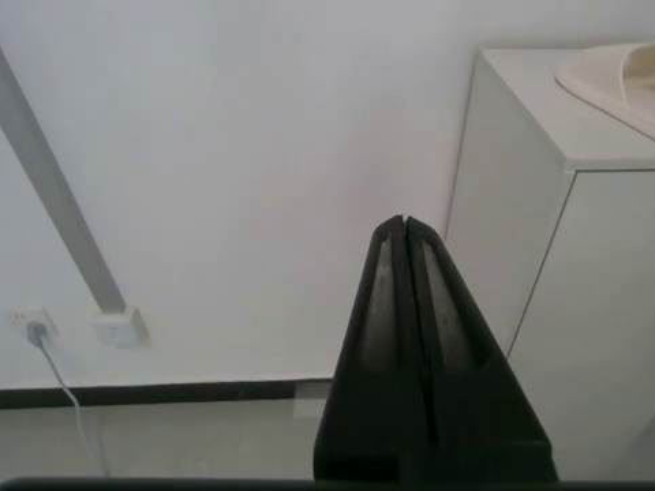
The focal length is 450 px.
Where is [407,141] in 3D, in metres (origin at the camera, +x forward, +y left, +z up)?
(0.536, -0.098, 0.128)

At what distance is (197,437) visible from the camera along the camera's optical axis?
2.658 feet

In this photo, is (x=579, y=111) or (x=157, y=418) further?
(x=157, y=418)

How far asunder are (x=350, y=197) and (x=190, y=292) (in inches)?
11.41

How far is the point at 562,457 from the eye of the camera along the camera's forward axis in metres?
0.590

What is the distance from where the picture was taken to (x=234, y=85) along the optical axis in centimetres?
49.9

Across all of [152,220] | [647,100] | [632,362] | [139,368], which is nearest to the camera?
[647,100]

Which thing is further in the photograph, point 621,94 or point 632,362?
point 632,362

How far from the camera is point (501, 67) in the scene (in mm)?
414

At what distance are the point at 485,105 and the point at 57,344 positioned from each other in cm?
73.7

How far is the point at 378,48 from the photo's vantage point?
47.7 centimetres

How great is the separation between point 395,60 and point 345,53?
0.055 m

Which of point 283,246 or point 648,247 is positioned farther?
point 283,246

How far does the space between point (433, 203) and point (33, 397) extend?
2.565ft

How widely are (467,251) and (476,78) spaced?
7.65 inches

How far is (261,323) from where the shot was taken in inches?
28.74

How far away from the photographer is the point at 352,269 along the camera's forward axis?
0.658 meters

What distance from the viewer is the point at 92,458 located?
79.2cm

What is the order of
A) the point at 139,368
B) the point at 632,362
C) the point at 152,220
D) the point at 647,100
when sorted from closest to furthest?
the point at 647,100 < the point at 632,362 < the point at 152,220 < the point at 139,368

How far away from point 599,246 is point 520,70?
0.629ft

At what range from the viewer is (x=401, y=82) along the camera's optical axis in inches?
19.58

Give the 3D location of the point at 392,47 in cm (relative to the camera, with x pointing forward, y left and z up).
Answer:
(47.6, -7.0, 21.6)

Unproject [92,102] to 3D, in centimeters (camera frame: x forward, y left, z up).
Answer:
(51.0, 25.9, 15.8)
